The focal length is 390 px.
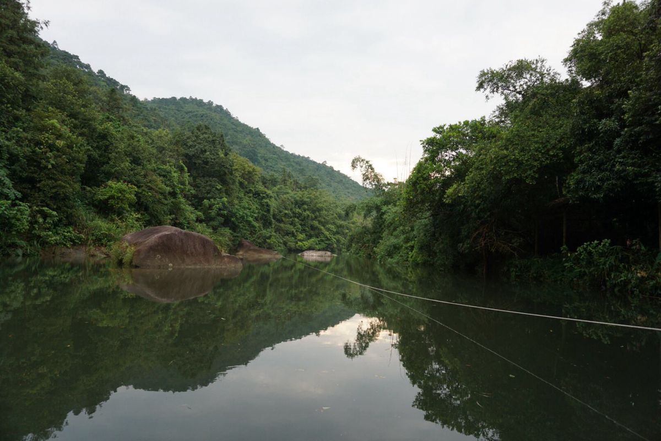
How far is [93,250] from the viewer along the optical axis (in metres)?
15.4

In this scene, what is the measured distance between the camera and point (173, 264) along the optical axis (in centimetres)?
1341

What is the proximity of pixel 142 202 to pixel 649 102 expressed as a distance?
65.3ft

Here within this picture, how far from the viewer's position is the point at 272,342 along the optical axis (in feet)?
14.5

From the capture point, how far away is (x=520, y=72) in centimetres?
1333

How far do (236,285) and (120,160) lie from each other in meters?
12.4

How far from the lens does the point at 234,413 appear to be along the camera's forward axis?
2.52 meters

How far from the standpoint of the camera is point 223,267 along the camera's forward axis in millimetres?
15117

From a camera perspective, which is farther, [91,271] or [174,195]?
[174,195]

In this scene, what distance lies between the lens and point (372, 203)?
3145 cm

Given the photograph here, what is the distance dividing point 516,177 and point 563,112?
230 cm

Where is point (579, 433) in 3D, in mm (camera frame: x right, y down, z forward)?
(1531, 1306, 2383)

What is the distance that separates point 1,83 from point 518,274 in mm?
18742

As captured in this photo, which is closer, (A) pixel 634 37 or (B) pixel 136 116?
(A) pixel 634 37

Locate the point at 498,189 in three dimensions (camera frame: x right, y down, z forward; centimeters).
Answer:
(486, -91, 1122)

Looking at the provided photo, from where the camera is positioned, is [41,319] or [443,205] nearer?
[41,319]

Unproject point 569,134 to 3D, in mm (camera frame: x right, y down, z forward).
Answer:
(5764, -2074, 9367)

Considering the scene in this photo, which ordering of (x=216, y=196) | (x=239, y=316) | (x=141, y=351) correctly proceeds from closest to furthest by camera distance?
(x=141, y=351) → (x=239, y=316) → (x=216, y=196)

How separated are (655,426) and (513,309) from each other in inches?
182

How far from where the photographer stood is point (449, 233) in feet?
51.8

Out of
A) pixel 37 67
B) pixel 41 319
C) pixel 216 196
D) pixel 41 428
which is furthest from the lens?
pixel 216 196

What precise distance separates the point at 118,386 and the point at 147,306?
10.6 feet

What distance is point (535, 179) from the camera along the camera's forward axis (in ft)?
34.8
